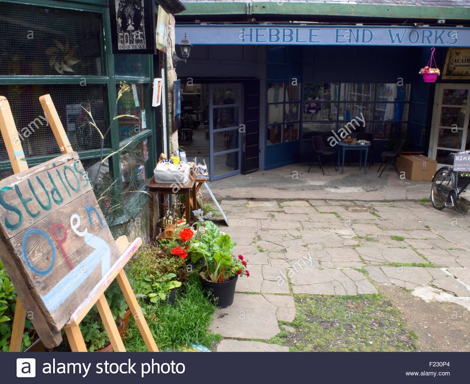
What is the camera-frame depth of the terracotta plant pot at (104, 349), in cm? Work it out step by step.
Opposite edges: (94, 351), (113, 350)
Real size across the view ≈ 14.3 cm
Apparent size = √((113 − 94)² + (351 − 350)²) = 19 px
Focal length ≈ 430 px
Depth = focal length × real size ÷ apparent size = 430 × 14.3 ÷ 19 = 323.6 cm
